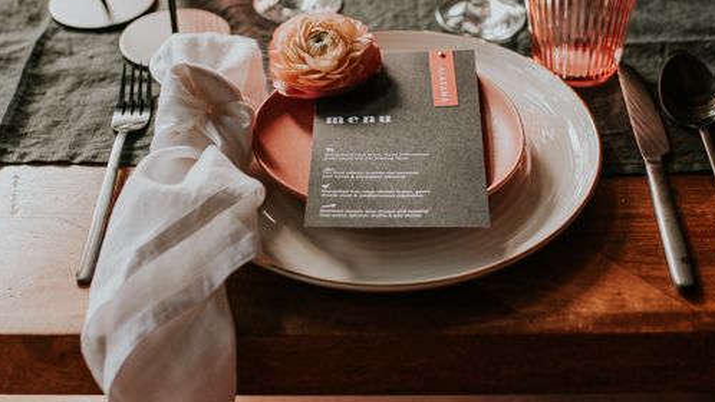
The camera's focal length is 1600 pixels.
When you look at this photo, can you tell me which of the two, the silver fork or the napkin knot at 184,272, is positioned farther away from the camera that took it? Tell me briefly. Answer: The silver fork, by depth.
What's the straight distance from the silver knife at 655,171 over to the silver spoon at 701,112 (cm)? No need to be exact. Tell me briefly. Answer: Roughly 9 cm.
